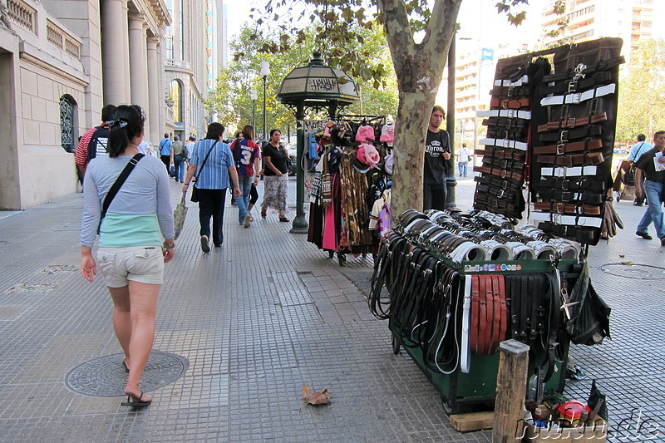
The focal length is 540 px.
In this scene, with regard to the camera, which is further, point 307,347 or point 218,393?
point 307,347

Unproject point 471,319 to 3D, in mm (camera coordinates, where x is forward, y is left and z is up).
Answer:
(3070, -793, -558)

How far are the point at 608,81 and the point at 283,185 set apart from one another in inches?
314

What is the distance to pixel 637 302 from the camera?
224 inches

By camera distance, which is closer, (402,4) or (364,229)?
(402,4)

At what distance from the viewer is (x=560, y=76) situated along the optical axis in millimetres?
4332

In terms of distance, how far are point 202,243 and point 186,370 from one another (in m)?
4.20

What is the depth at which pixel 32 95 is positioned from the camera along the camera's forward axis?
12.9 m

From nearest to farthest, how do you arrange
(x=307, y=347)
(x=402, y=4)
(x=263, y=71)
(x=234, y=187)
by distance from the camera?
(x=307, y=347) < (x=402, y=4) < (x=234, y=187) < (x=263, y=71)

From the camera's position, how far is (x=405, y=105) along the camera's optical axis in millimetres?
5203

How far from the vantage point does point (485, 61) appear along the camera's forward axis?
4688 centimetres

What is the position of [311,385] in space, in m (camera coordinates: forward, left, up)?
(3.72, 0.15, -1.13)

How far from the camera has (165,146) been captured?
905 inches

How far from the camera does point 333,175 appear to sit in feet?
23.4

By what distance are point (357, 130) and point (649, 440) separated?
4.89 metres

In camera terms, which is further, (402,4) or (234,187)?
(234,187)

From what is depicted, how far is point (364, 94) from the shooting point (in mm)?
41844

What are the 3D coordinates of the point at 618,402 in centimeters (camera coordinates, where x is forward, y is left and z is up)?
(348, -185, -117)

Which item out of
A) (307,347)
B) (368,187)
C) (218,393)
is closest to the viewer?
(218,393)

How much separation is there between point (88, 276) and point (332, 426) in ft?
5.97

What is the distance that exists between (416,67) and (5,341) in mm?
4300

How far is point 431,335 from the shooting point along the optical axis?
10.9 ft

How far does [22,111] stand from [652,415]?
13.2 metres
